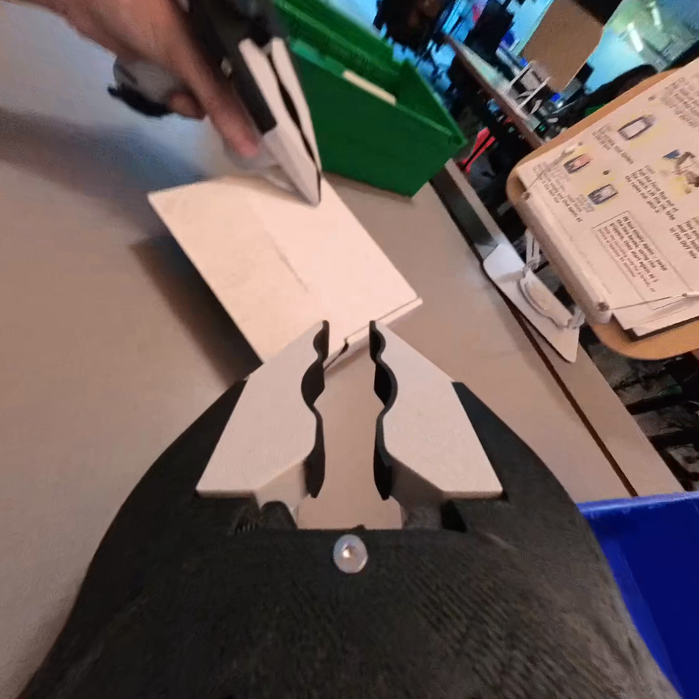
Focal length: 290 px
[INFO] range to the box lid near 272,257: 204 millimetres
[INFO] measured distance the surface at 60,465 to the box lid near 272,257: 160 millimetres
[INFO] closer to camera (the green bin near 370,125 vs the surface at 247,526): The surface at 247,526
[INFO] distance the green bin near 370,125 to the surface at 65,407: 391 millimetres
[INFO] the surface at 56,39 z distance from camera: 267 millimetres
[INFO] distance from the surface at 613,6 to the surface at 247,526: 2176 millimetres
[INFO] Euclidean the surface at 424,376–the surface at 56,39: 446 millimetres
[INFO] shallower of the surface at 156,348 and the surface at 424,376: The surface at 424,376
